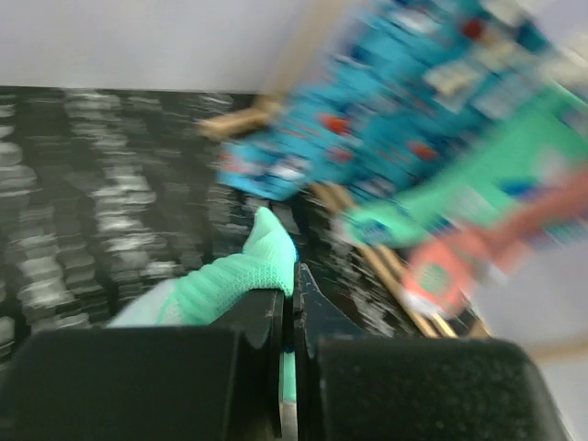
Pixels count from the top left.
Input: Estimate how far point (436, 298) lies from the sock at (242, 276) in the physical scene. In inches, please. Roughly is fine.
Output: 22
Input: Based on this photo, what's the distance between point (560, 38) and point (241, 231) in inches? Roughly is fine.
Output: 18
Input: Tell me if the sock at (242, 276) is beyond 10 inches from the camera.
Output: no
Input: Estimate depth: point (270, 36). In inches, please. Roughly is fine.
Output: 25
Input: What's the camera depth reading for point (436, 298) in inches? Roughly is fine.
Output: 24
Input: How far does the camera sit from point (241, 231) in inches? Roughly is fine.
Output: 22
Input: Quick one: depth of point (560, 38) in inches? Roughly is fine.
Output: 15
